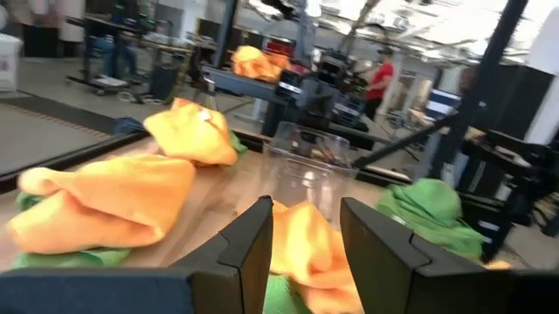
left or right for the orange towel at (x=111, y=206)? left
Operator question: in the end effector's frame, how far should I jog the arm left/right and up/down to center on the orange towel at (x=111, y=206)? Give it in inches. left by 7.8 inches, down by 3.8 inches
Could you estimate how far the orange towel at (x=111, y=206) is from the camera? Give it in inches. 12.1 inches
